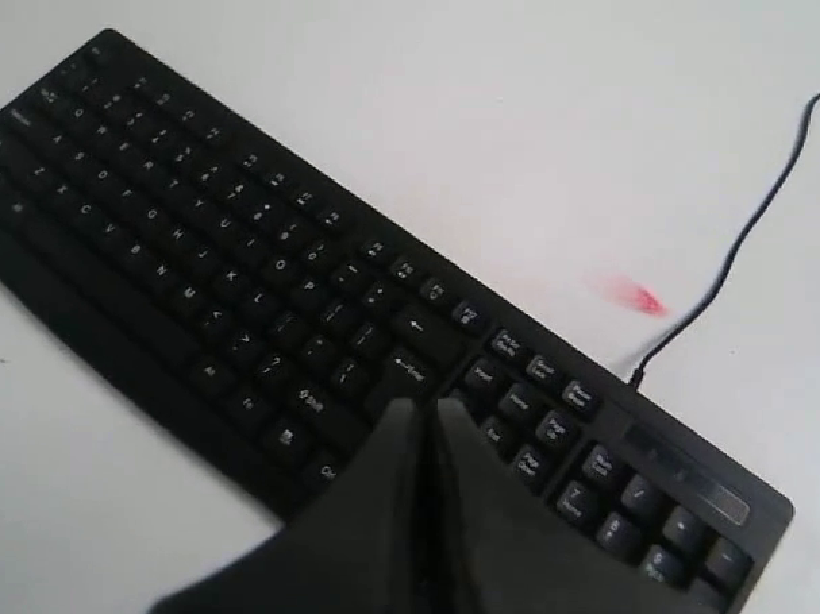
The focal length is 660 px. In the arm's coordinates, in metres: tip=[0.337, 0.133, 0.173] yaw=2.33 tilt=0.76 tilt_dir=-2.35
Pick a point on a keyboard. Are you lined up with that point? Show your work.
Keyboard: at (249, 302)
Spot straight below the gripper: (420, 540)
Gap right in the image ≈ -0.083 m
Gap up in the image ≈ 0.105 m
Image right, in the arm's axes = (cos(yaw), sin(yaw)) = (cos(2.33), sin(2.33)) = (-0.688, 0.725)
Image up, in the arm's axes = (-sin(yaw), cos(yaw)) = (-0.725, -0.688)
Move = gap right × image right + gap up × image up = -0.083 × (-0.688, 0.725) + 0.105 × (-0.725, -0.688) = (-0.019, -0.132) m
Target = tip + move = (0.337, 0.133) + (-0.019, -0.132) = (0.318, 0.001) m
Length of the move = √((-0.019)² + (-0.132)²) = 0.133 m
Lined up (within 0.02 m)? 0.133 ≥ 0.02, so no
